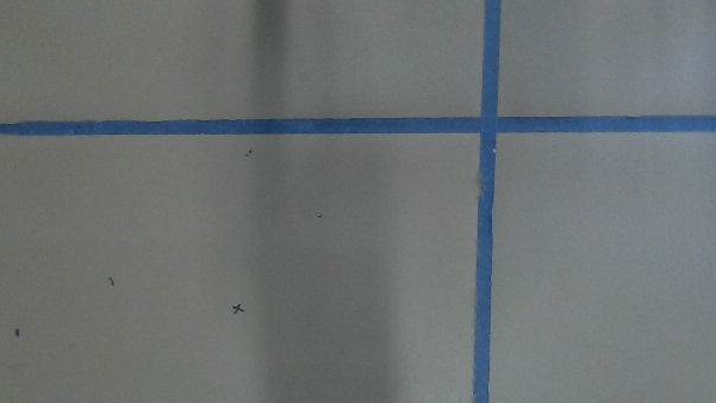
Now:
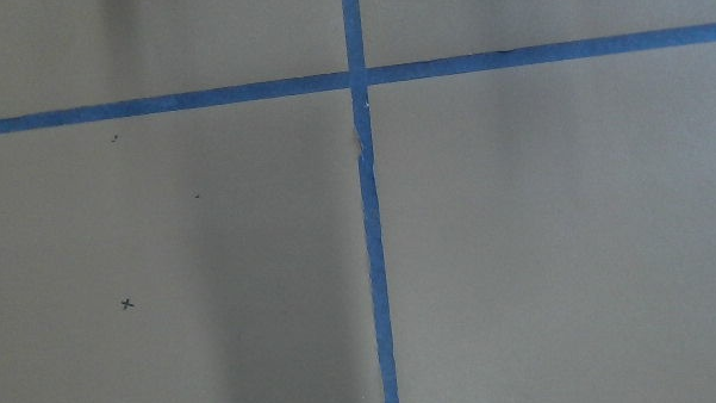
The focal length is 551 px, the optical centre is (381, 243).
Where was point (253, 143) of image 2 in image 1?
[380, 173]
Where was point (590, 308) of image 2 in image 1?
[683, 367]
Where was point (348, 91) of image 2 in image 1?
[478, 135]
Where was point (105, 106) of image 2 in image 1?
[244, 122]
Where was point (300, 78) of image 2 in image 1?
[434, 118]
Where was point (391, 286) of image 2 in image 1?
[494, 323]
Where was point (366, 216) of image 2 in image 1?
[479, 254]
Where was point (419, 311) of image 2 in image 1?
[519, 350]
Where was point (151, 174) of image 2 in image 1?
[280, 190]
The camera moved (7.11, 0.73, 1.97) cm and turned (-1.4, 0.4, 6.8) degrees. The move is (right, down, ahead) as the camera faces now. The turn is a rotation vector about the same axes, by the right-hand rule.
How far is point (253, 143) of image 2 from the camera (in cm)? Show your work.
Match in image 1: (380, 173)
Lens distortion: small
With the camera's turn undone = (380, 173) rotated by (1.4, -0.4, -6.8) degrees = (367, 160)
Shift in x = 367 - 253 = 114 px
Pixels from centre = 367 - 381 = -14 px
Depth = (focal length * move right - pixels from centre * move ahead) / shift = (551 * 7.11 - (-14) * 1.97) / 114 = (3917.61 - (-27.58)) / 114 = 3945.19 / 114 = 34.6 cm
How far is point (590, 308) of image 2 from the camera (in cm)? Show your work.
Match in image 1: (683, 367)
Lens distortion: small
With the camera's turn undone = (683, 367) rotated by (1.4, -0.4, -6.8) degrees = (688, 316)
Shift in x = 688 - 590 = 98 px
Pixels from centre = 688 - 381 = 307 px
Depth = (focal length * move right - pixels from centre * move ahead) / shift = (551 * 7.11 - 307 * 1.97) / 98 = (3917.61 - 604.79) / 98 = 3312.82 / 98 = 33.8 cm
